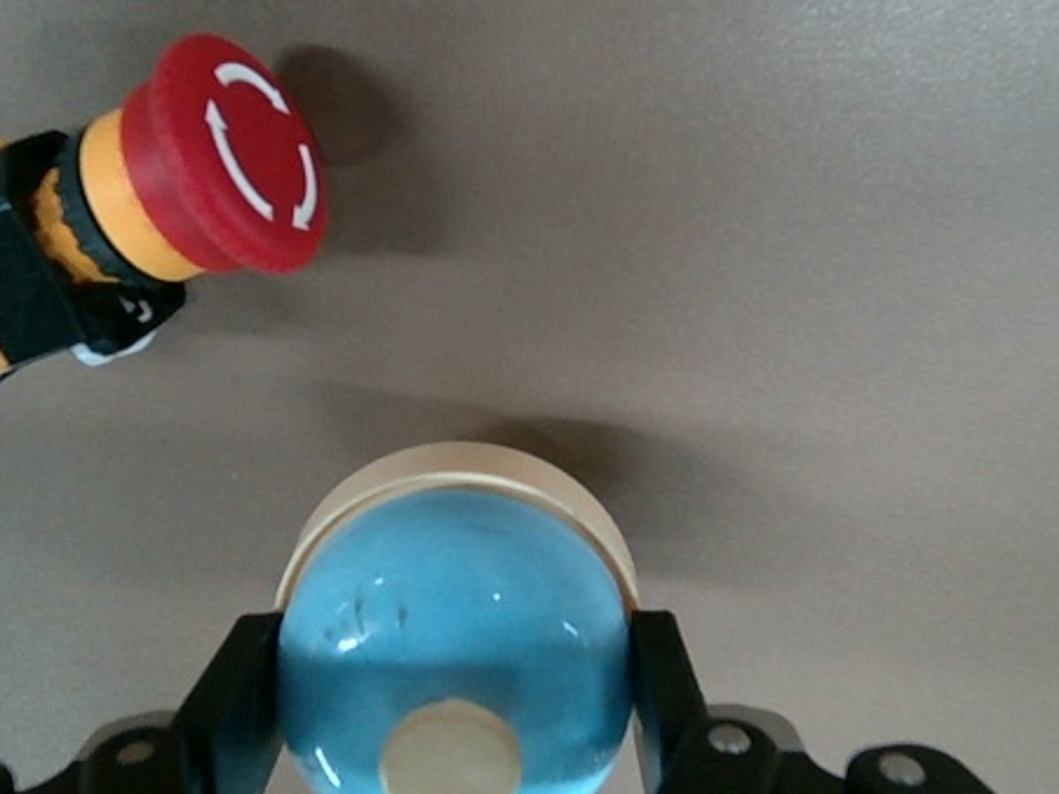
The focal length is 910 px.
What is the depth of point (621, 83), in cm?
14.9
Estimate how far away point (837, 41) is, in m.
0.143
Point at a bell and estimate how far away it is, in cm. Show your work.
Location: (459, 637)
Endpoints: (278, 651), (630, 651)
Size in pixels = 630 - 278 = 352 px
Actual size: about 5.5 cm
Depth = focal length * actual size / size in pixels = 910 * 5.5 / 352 = 14.2 cm
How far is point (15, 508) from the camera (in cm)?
19.6
